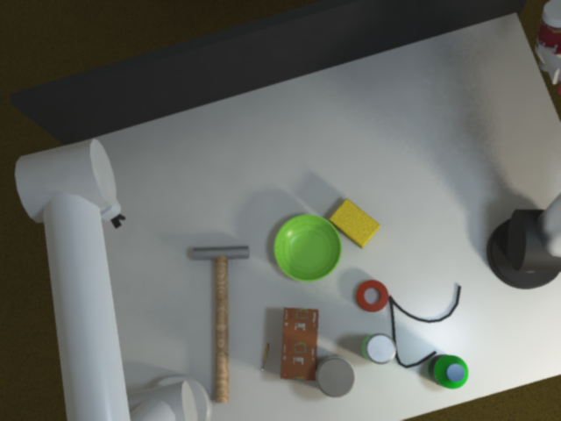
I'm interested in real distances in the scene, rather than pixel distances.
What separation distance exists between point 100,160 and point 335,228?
0.51 metres

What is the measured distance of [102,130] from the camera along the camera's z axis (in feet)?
4.39

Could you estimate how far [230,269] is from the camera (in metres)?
1.28

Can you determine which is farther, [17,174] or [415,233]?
[415,233]

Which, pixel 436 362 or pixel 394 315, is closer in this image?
pixel 436 362

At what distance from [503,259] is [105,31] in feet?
5.01

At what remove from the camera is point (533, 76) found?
4.338 feet

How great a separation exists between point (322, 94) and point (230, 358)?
0.57 meters

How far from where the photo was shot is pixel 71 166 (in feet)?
2.84

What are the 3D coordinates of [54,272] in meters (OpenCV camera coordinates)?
(-0.298, 0.082, 0.846)

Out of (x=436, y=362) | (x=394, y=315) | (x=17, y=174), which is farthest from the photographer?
(x=394, y=315)

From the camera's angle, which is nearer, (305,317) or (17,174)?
(17,174)

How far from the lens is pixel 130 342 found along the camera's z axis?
49.99 inches

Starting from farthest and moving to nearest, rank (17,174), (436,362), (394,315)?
1. (394,315)
2. (436,362)
3. (17,174)

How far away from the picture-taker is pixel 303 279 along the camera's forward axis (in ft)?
4.08

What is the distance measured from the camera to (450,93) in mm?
1327

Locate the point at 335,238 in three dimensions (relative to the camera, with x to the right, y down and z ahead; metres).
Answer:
(0.108, 0.054, 1.261)

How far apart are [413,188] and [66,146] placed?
27.34 inches

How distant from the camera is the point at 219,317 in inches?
48.90

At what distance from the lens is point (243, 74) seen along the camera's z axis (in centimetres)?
127.3

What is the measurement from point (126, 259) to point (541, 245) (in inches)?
30.88

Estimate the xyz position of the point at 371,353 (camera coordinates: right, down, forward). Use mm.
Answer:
(156, 247, 1103)

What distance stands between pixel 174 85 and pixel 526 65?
72.3 centimetres
